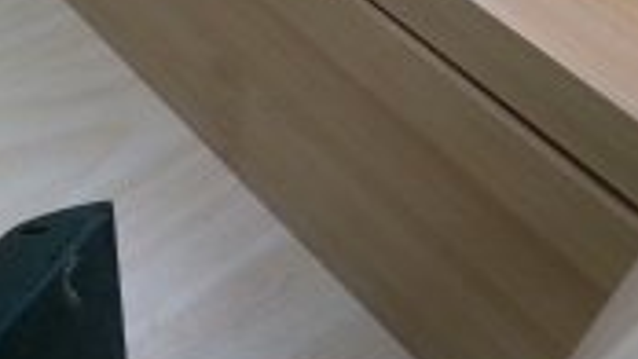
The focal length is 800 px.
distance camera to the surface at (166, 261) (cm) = 17.8
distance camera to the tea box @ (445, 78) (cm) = 11.3
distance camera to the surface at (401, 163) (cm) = 13.4
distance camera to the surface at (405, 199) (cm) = 13.9
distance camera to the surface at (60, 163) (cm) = 19.3
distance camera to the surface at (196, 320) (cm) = 16.9
